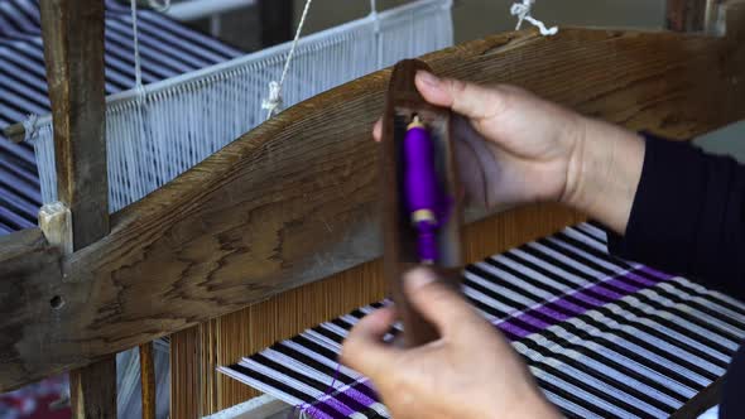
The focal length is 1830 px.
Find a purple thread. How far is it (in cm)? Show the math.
Location: (422, 188)
Endpoints: (414, 116), (429, 260)
Apparent span = sqrt((429 - 414)^2 + (260 - 116)^2) = 145 px
True span: about 12.7 cm
Depth = focal length * true span / apparent span = 1830 * 12.7 / 145 = 160.3 cm
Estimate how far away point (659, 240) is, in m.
1.887
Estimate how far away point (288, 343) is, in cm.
209.1
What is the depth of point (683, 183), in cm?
188.3
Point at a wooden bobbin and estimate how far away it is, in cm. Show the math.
Location: (395, 193)
Endpoints: (411, 59), (418, 345)
Apparent span = sqrt((418 - 411)^2 + (345 - 59)^2) = 286 px
True span: about 24.8 cm
Depth = focal length * true span / apparent span = 1830 * 24.8 / 286 = 158.7 cm
